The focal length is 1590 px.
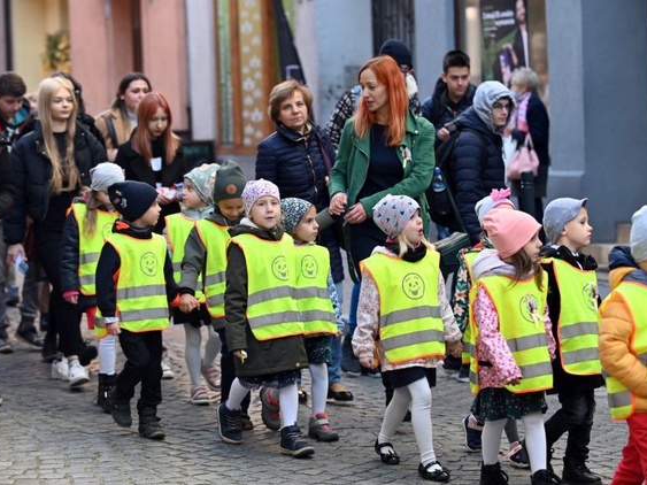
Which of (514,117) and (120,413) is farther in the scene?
(514,117)

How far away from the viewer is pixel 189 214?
10.1 m

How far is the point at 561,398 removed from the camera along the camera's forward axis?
765 centimetres

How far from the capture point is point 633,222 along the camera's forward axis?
6959mm

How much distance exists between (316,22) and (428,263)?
13.2m

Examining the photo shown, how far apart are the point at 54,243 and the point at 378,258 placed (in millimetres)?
3627

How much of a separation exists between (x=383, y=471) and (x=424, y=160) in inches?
89.2

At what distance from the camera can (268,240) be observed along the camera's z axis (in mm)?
8545

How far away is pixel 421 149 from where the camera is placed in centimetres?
957

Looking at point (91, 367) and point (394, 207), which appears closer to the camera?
point (394, 207)

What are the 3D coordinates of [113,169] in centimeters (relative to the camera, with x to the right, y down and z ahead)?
(-132, -46, 995)

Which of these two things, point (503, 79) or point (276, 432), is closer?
point (276, 432)

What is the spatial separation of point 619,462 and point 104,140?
544cm

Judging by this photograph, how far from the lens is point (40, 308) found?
12.7 meters

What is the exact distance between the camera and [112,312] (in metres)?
9.09

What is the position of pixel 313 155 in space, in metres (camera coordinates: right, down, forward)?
(-0.07, -0.55, 10.08)

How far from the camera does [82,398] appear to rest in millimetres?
10466

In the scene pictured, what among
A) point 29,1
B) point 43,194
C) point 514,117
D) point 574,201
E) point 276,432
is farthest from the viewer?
point 29,1

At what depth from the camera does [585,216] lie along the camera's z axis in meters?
7.59

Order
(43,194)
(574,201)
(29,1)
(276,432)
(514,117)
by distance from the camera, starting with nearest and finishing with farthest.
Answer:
1. (574,201)
2. (276,432)
3. (43,194)
4. (514,117)
5. (29,1)

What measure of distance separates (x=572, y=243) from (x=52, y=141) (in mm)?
4517

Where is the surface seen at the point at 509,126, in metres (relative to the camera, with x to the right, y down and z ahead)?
(1.80, -1.11, 15.34)

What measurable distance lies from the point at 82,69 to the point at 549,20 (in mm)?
13866
